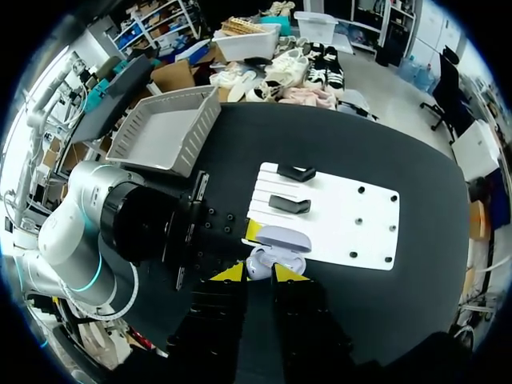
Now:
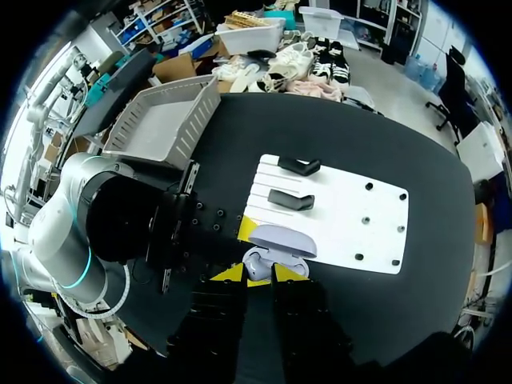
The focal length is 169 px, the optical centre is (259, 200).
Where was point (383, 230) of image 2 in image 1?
[375, 229]
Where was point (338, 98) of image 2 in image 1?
[333, 104]
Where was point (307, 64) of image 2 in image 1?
[302, 70]
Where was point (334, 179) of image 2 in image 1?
[328, 184]
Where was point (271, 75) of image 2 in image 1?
[268, 83]
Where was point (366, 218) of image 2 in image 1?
[359, 219]
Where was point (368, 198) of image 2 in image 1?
[361, 200]
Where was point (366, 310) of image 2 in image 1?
[363, 304]
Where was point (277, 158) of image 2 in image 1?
[276, 165]
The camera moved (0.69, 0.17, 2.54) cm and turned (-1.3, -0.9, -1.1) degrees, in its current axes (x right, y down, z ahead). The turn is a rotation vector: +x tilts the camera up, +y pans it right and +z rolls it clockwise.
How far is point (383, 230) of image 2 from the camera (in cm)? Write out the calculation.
Same point in image 1: (375, 229)
Lens distortion: too large to triangulate
Depth by eye ~ 22.9 cm
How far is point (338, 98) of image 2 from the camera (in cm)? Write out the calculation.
Same point in image 1: (333, 104)
Lens distortion: too large to triangulate
Depth by eye ~ 51.1 cm
